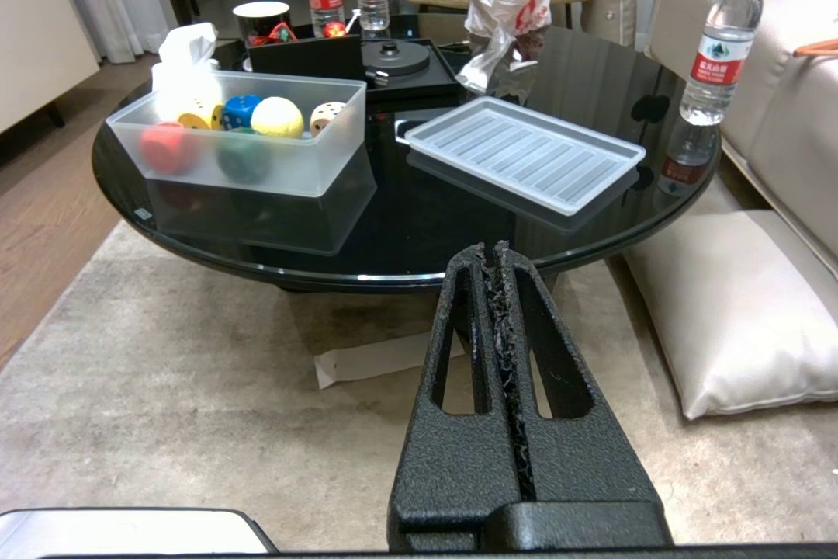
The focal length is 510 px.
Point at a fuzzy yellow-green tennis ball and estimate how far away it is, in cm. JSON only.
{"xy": [275, 121], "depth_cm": 61.9}
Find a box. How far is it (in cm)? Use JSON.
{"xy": [306, 161], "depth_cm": 54.0}
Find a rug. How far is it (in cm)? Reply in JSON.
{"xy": [154, 406], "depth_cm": 85.1}
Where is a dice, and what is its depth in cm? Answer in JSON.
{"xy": [240, 105], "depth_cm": 64.5}
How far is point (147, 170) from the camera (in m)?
0.602
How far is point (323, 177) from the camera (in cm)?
56.6
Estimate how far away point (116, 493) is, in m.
0.739
